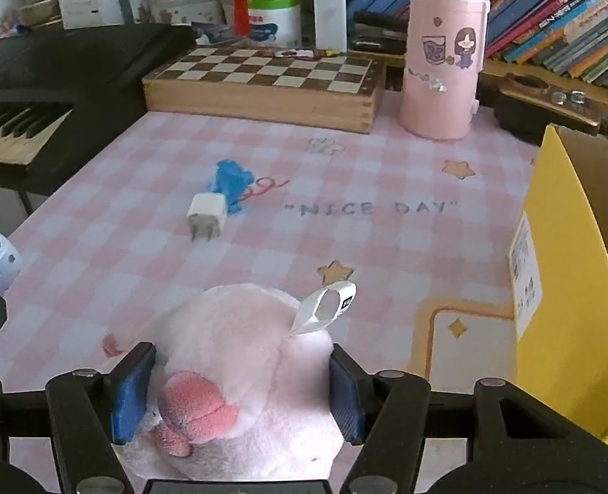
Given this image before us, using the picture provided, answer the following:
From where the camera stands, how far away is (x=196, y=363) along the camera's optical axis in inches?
4.40

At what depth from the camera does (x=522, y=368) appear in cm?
26.6

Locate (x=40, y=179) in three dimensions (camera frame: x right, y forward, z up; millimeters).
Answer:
(-291, 456, 76)

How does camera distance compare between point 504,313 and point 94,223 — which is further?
point 94,223

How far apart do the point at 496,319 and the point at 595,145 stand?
14.2 centimetres

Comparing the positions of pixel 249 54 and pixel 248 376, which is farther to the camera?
pixel 249 54

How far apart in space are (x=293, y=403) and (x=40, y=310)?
274 mm

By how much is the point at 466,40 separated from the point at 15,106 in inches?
23.88

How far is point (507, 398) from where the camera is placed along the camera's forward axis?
0.081 meters

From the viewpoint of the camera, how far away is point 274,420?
0.366 feet

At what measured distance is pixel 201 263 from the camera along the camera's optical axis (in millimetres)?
350

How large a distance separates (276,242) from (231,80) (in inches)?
9.68

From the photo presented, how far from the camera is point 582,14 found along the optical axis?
526 mm

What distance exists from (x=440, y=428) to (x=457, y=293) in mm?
254

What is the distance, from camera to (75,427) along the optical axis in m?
0.066

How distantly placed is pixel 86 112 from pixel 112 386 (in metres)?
0.512

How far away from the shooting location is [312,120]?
50.9cm

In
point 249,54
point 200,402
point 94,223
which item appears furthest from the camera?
point 249,54

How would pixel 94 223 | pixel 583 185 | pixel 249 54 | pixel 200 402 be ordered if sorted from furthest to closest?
pixel 249 54 → pixel 94 223 → pixel 583 185 → pixel 200 402

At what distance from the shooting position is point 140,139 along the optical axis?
50.4cm

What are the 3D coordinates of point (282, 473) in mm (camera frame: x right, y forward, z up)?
(-4, 113, -60)

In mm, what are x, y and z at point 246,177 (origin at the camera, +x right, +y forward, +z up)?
(-47, 380, 58)

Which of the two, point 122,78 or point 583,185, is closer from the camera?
point 583,185
